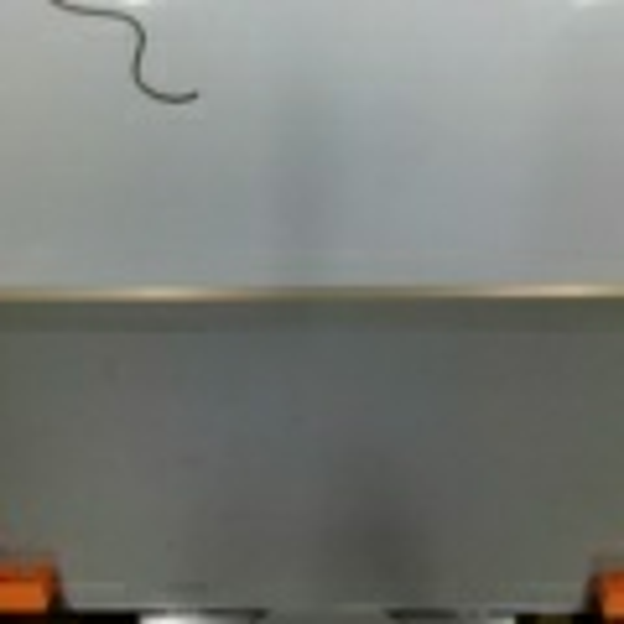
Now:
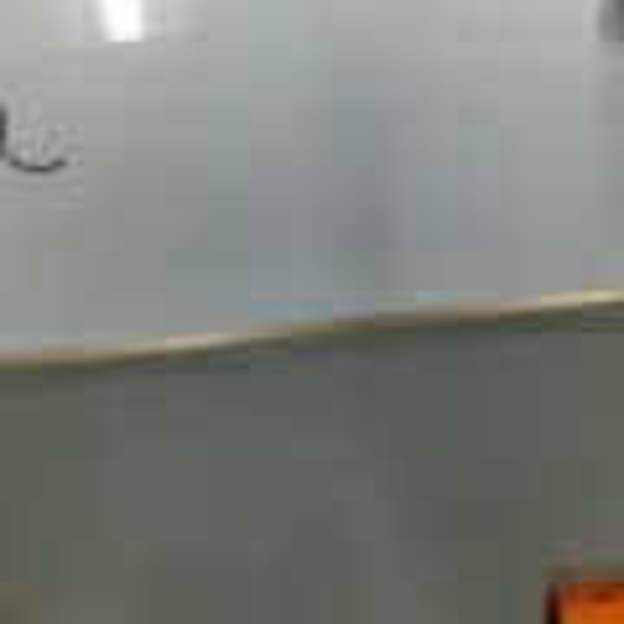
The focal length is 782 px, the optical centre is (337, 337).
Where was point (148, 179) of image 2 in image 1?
[276, 122]
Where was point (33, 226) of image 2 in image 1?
[152, 157]
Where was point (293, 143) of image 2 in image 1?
[428, 102]
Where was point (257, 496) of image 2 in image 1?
[321, 457]
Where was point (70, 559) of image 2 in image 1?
[122, 502]
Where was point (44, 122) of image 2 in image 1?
[181, 51]
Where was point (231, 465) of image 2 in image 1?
[300, 423]
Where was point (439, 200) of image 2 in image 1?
[561, 177]
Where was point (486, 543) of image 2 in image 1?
[539, 525]
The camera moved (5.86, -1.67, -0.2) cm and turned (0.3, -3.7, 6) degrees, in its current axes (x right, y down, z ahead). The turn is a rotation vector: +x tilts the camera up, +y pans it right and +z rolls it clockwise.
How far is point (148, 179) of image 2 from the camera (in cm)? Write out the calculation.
In image 1: (276, 122)
Lens distortion: small
With the camera's turn undone = (276, 122) rotated by (-0.3, 3.7, -6) degrees = (305, 132)
Disparity in x = 305 - 148 = 157 px
Pixels from centre = 305 - 337 = -32 px
Depth = (focal length · move right - pixels from centre · move ahead) / disparity = (782 · 5.86 - (-32) · (-0.2)) / 157 = (4582.52 - 6.4) / 157 = 4576.12 / 157 = 29.1 cm
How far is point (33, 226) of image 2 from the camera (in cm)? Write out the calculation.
In image 1: (152, 157)
Lens distortion: small
With the camera's turn undone = (152, 157) rotated by (-0.3, 3.7, -6) degrees = (187, 181)
Disparity in x = 187 - 33 = 154 px
Pixels from centre = 187 - 337 = -150 px
Depth = (focal length · move right - pixels from centre · move ahead) / disparity = (782 · 5.86 - (-150) · (-0.2)) / 154 = (4582.52 - 30) / 154 = 4552.52 / 154 = 29.6 cm
